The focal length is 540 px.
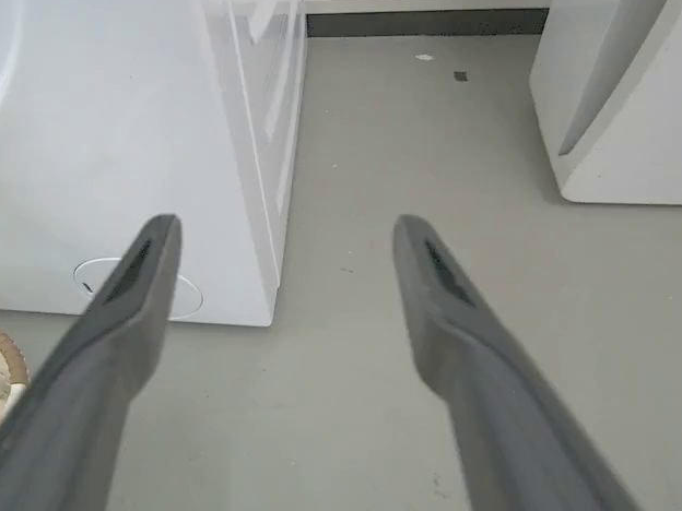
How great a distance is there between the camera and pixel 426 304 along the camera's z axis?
0.092 metres

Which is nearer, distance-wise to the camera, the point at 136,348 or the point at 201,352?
the point at 136,348

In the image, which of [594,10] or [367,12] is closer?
[594,10]

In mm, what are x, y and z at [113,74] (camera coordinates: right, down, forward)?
(-119, -95, 263)

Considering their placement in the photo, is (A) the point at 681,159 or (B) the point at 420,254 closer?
(B) the point at 420,254

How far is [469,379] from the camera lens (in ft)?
0.270

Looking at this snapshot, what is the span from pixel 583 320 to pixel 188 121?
0.432m

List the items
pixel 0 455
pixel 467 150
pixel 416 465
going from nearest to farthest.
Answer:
pixel 0 455, pixel 416 465, pixel 467 150

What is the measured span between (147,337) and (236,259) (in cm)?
33.2

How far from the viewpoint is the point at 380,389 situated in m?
0.515

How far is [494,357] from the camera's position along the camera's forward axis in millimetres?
83

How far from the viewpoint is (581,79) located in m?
0.533

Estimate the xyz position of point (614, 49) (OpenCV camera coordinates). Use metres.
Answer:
(0.240, -0.182, 0.483)

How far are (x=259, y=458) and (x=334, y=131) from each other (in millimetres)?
417

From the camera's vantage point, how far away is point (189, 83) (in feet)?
0.880

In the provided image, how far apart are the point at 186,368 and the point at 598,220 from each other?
462 mm

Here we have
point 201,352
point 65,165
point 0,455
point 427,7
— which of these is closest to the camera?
point 0,455

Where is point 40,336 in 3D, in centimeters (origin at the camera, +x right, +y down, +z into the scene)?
(-30.5, 8.4, 52.4)

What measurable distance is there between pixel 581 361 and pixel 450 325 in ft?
1.614

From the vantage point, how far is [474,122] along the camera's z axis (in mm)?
709

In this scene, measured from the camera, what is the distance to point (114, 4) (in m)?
0.230

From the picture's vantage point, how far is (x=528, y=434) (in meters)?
0.073

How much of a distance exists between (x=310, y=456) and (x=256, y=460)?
0.155 feet
